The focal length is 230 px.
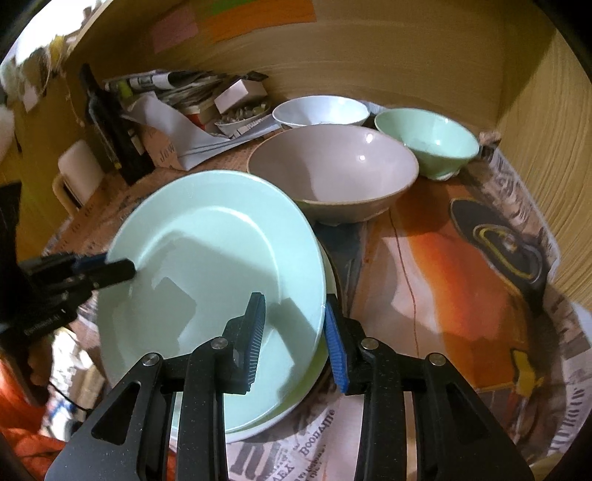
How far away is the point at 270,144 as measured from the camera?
0.23 meters

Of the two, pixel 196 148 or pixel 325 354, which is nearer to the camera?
pixel 325 354

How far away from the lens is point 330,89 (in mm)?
331

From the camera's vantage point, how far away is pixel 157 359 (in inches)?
2.50

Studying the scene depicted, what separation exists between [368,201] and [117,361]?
0.718 feet

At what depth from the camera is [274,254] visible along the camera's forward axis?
14.3 centimetres

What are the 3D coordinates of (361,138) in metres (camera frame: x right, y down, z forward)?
(0.081, -0.121, 0.231)

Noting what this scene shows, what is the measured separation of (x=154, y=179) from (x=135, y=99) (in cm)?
17.8

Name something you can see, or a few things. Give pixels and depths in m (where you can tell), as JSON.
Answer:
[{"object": "white plate", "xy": [259, 426], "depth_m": 0.090}, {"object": "mint bowl", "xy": [426, 144], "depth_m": 0.271}, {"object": "pale green plate", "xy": [207, 266], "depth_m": 0.154}, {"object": "cream mug", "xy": [78, 174]}, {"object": "wooden side wall", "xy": [548, 148]}, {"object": "pink bowl", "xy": [333, 174], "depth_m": 0.256}]

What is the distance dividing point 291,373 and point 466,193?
0.889ft

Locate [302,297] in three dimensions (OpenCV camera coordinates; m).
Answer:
(0.007, 0.028, 0.120)

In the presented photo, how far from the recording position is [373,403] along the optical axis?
50mm

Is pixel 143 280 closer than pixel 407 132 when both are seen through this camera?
Yes

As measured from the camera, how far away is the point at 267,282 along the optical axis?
140 mm

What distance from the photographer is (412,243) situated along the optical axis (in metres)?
0.18

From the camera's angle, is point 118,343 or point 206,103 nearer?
point 118,343

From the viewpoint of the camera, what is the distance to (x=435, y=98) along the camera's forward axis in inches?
10.25

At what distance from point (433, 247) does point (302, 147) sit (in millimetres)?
178
